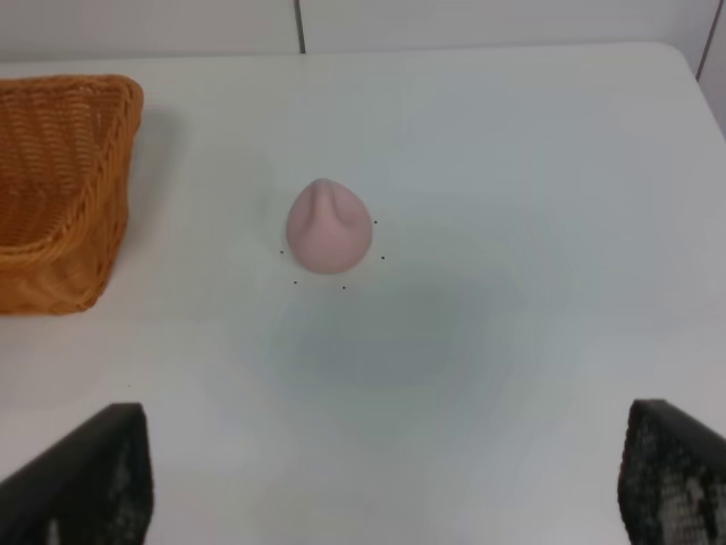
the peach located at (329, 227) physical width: 0.06 meters.
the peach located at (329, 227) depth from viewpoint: 0.48 meters.
